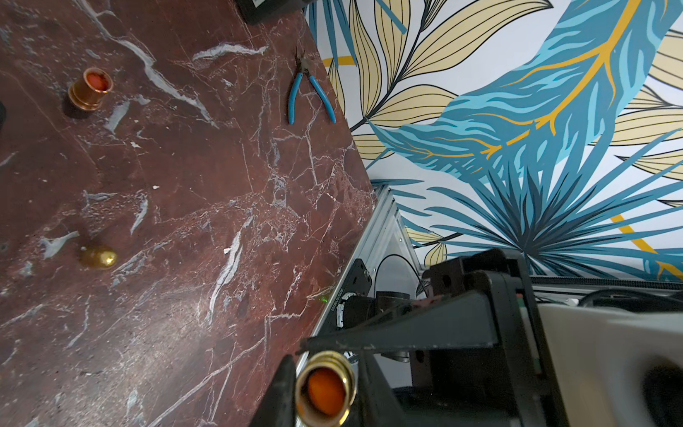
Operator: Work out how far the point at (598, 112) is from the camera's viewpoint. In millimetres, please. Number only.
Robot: 443
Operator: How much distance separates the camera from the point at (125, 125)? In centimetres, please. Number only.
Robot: 24.7
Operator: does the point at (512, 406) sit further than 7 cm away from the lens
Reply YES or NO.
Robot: YES.
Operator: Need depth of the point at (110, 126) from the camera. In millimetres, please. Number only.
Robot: 237
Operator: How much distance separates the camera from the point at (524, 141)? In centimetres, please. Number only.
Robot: 51.2
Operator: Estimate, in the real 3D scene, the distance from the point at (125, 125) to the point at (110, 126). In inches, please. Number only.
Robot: 0.5
